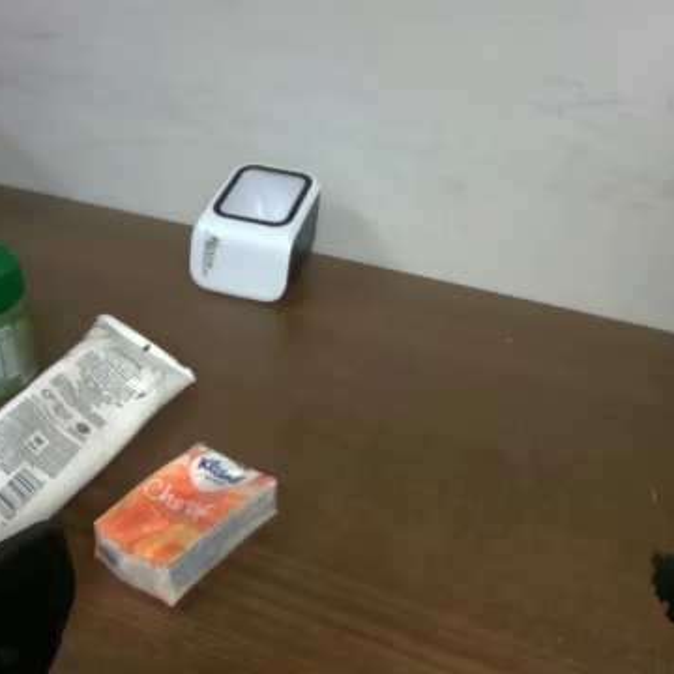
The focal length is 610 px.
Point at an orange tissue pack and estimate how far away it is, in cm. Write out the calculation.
Position in the image: (184, 517)
Edges: (119, 575), (242, 466)
Size in pixels = √((242 - 119)² + (575 - 466)²) = 164 px
Real size ≈ 7.6 cm
Depth = focal length · real size / size in pixels = 610 · 7.6 / 164 = 28.3 cm
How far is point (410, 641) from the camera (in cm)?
27.1
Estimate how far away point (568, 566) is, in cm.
32.1
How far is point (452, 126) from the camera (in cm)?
55.9
